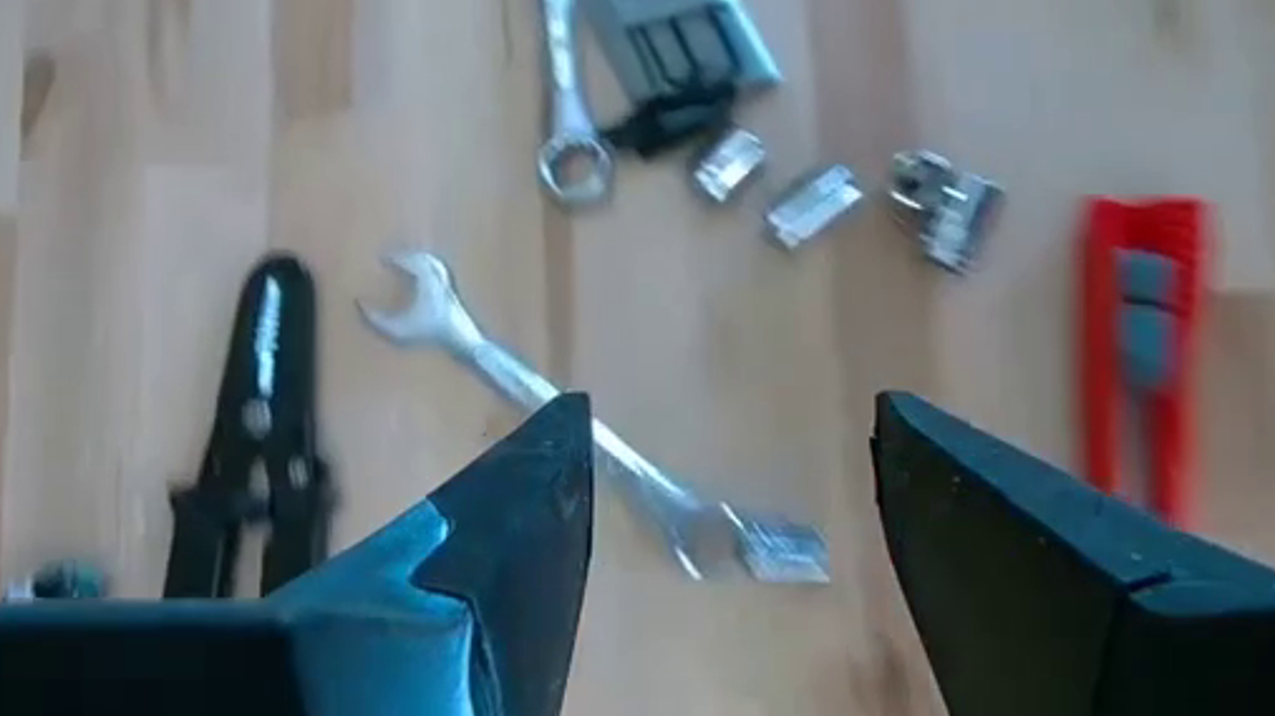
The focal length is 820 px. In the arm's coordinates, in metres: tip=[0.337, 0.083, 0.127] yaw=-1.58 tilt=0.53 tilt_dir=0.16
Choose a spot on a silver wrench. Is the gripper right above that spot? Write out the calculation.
Silver wrench: pixel (507, 369)
Going straight down, the gripper lands at: (741, 422)
Gap right in the picture ≈ -0.070 m
Gap up in the picture ≈ 0.015 m
Picture right, in the arm's axes = (cos(yaw), sin(yaw)) = (cos(-1.58), sin(-1.58)) = (-0.009, -1.000)
Picture up, in the arm's axes = (-sin(yaw), cos(yaw)) = (1.000, -0.009)
Move = gap right × picture right + gap up × picture up = -0.070 × (-0.009, -1.000) + 0.015 × (1.000, -0.009) = (0.016, 0.070) m
Goal = tip + move = (0.337, 0.083) + (0.016, 0.070) = (0.353, 0.153) m
Distance to move = √(0.016² + 0.070²) = 0.072 m
Lined up (within 0.02 m)? 0.072 ≥ 0.02, so no
